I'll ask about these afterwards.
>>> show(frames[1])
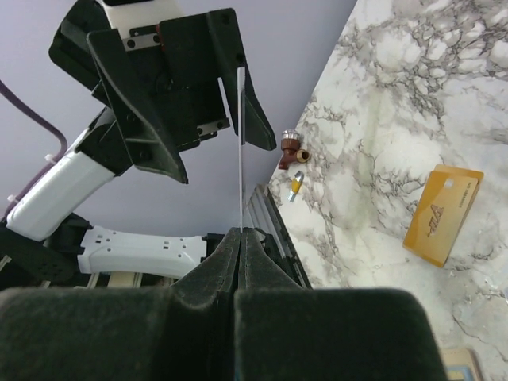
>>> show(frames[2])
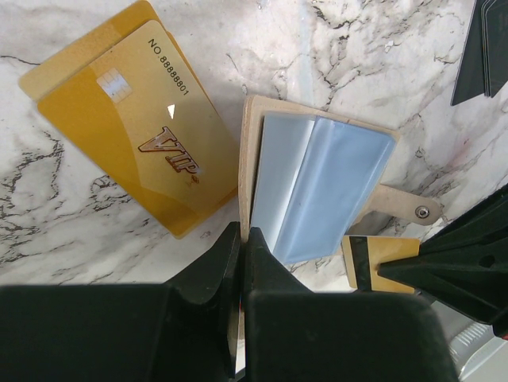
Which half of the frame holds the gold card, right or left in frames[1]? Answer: Right
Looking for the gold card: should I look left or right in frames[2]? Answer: Left
